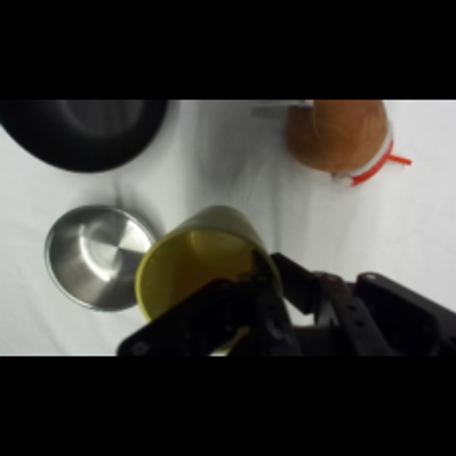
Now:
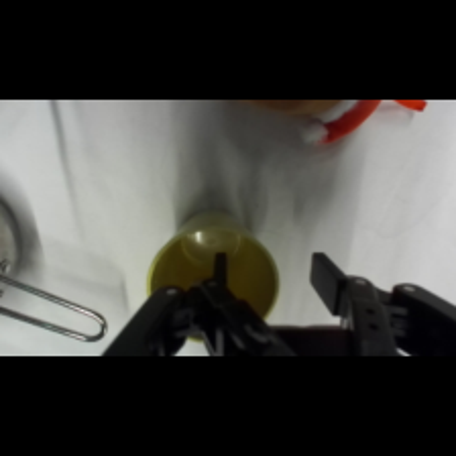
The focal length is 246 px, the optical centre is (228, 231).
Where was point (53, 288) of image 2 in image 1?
hidden
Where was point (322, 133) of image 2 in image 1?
[350, 181]
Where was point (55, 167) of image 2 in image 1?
[183, 203]
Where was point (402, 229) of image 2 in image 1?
[401, 236]
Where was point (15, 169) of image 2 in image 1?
[159, 205]
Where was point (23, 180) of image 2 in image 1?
[163, 211]
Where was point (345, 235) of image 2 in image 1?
[364, 241]
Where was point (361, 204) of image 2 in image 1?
[374, 221]
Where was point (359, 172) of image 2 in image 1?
[372, 201]
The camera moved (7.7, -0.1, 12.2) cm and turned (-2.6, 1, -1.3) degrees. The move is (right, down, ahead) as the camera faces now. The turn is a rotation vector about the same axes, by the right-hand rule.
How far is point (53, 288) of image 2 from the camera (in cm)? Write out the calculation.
Same point in image 1: hidden, so can't triangulate
Estimated depth ≈ 23.3 cm
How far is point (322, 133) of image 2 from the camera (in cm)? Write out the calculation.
Same point in image 1: (350, 181)
Lens distortion: small
Without the rotation = (350, 181) rotated by (2.6, -1, 1.3) degrees = (347, 172)
Shift in y = 172 - 133 = 39 px
Pixels from centre = 172 - 231 = -59 px
Depth = (focal length · move down - pixels from centre · move ahead) / shift = (246 · (-0.1) - (-59) · 12.2) / 39 = (-24.6 - (-719.8)) / 39 = 695.2 / 39 = 17.8 cm
